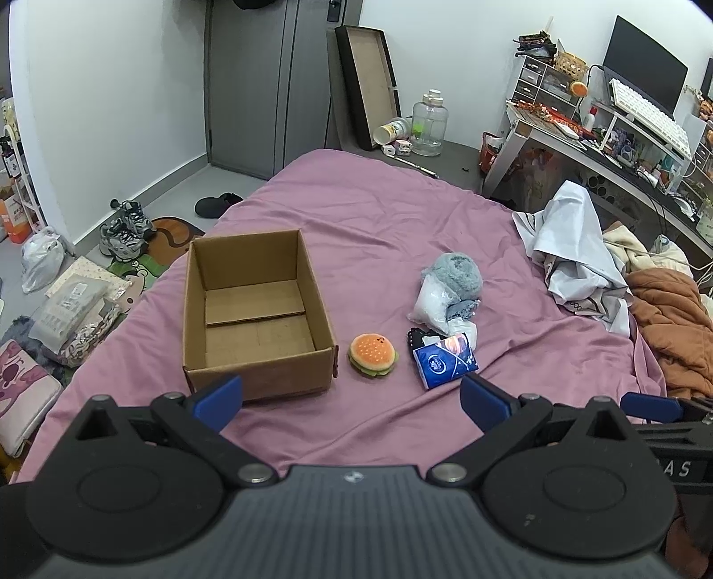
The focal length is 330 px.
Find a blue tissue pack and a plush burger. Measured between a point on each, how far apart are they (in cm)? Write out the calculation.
Blue tissue pack: at (444, 360), depth ≈ 39.0 cm
Plush burger: at (372, 355), depth ≈ 39.7 cm
Offset across the image ≈ 8.8 cm
Depth offset = 39.7 - 39.0 = 0.7 cm
Distance = sqrt(offset across the image^2 + depth offset^2) = sqrt(8.8^2 + 0.7^2) = 8.8 cm
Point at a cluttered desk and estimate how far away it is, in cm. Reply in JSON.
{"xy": [602, 138], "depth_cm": 72.5}
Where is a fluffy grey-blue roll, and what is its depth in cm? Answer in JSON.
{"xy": [459, 276], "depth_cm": 45.1}
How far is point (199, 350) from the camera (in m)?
0.355
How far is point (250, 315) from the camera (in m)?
0.438
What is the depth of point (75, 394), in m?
0.299
